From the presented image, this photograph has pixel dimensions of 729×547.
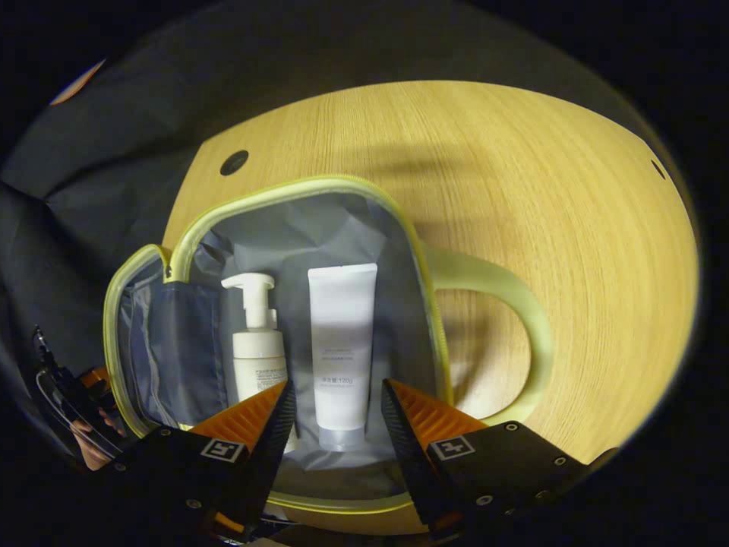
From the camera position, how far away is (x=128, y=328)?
229mm

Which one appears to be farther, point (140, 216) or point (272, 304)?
point (140, 216)

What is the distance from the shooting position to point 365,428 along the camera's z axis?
169mm

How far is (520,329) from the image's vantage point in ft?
0.58

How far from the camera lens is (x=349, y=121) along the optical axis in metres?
0.27

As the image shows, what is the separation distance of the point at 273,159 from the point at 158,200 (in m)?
0.38

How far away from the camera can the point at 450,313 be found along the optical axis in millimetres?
196

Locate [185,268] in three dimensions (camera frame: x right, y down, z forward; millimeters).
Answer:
(-168, -7, 187)

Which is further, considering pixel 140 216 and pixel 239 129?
pixel 140 216

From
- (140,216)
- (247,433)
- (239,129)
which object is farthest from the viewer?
(140,216)

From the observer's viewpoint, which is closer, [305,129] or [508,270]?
[508,270]

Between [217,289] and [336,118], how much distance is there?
0.30m

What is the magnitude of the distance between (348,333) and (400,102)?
13.15 inches

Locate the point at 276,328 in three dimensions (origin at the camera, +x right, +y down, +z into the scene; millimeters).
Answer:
(-79, 57, 209)

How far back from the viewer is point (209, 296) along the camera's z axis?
0.688 feet

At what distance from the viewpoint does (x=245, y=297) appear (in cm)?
19.7

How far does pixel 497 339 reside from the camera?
180 millimetres

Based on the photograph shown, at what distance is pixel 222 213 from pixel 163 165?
399 mm

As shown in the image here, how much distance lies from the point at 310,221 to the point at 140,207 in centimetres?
53.0

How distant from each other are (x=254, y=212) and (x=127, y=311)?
0.964ft

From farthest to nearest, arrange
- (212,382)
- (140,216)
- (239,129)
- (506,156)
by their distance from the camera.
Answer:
1. (140,216)
2. (239,129)
3. (506,156)
4. (212,382)

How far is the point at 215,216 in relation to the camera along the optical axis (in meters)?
0.19

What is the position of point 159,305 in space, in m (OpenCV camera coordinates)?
(-0.193, 0.033, 0.170)
